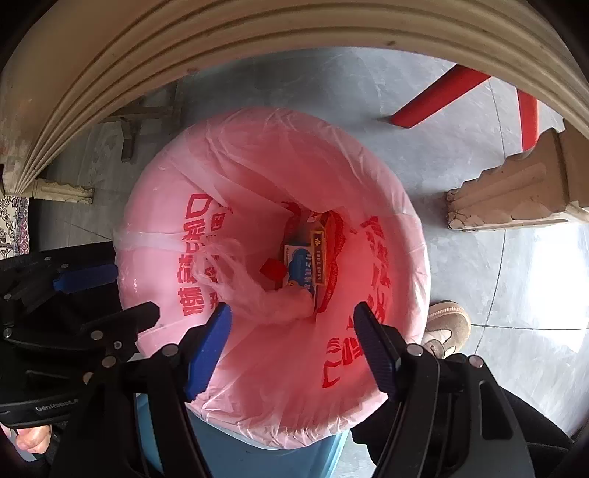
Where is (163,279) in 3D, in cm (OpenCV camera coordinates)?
(-14.4, 3.5, 22.3)

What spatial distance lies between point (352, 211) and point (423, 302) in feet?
0.30

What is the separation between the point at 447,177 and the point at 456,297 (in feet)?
0.73

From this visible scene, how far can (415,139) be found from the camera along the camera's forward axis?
0.34 m

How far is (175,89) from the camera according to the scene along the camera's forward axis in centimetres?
52.7

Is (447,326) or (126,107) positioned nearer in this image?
(447,326)

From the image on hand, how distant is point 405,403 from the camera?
1.98 inches

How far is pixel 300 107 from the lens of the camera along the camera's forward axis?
40.4 centimetres

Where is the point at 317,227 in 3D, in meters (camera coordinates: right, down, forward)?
(0.036, -0.029, 0.313)

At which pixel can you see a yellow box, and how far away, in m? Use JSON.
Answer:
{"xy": [318, 257], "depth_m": 0.320}

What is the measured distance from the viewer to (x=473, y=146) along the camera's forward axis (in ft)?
1.01

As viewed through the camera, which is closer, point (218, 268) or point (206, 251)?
point (206, 251)

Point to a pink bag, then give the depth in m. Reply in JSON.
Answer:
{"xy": [258, 147], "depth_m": 0.164}

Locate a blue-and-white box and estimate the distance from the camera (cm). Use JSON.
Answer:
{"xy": [300, 267], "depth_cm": 37.9}

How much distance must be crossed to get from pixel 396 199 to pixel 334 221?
207 mm

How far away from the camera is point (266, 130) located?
0.14 metres

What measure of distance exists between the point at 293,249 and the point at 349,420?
29.3 cm

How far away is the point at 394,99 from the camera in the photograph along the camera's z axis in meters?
0.35

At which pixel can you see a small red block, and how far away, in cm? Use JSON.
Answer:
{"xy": [271, 269], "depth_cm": 37.8}

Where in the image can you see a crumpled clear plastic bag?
[258, 291]

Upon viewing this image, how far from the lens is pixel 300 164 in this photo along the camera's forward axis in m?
0.17

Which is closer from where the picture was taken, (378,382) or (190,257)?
(378,382)

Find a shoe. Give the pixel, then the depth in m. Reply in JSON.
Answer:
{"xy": [447, 325], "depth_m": 0.280}
